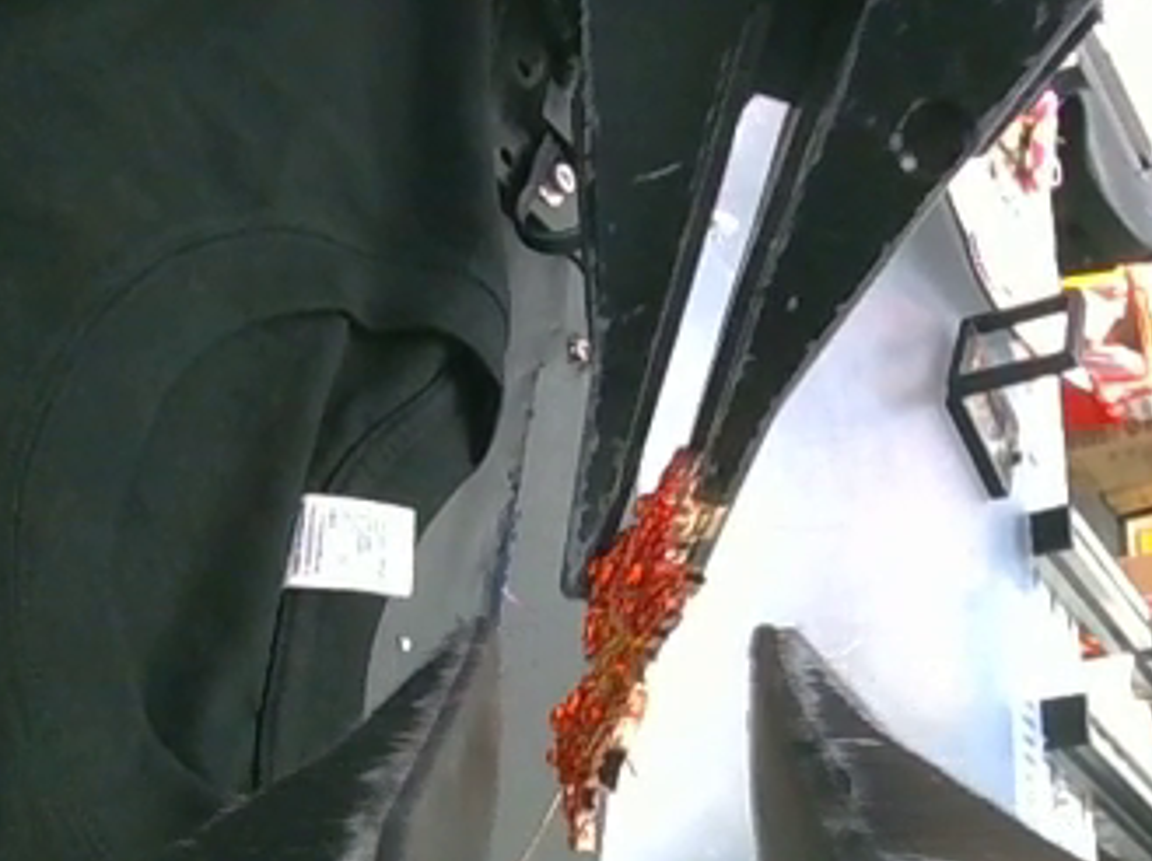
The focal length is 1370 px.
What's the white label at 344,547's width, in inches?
About 0.9 in
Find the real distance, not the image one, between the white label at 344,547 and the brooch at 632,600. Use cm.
About 18.4 cm
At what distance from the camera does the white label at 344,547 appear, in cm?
About 33.3 cm
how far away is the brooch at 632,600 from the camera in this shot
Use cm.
About 16.3 cm
